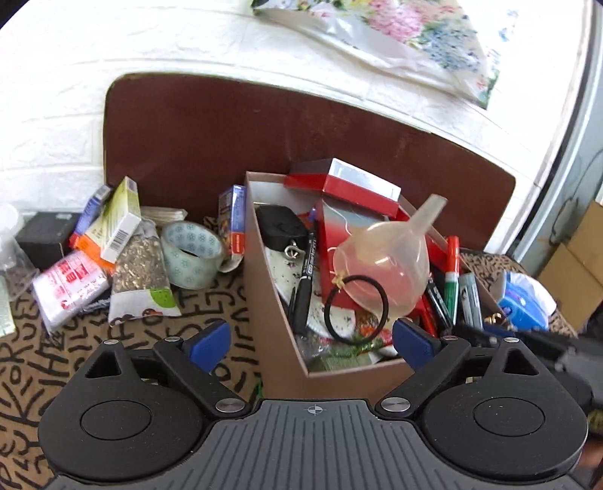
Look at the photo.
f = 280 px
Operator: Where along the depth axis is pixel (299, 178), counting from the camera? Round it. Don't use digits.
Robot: thirteen inches
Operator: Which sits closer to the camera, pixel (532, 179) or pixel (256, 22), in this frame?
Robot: pixel (256, 22)
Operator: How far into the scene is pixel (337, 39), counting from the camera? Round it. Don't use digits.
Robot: twelve inches
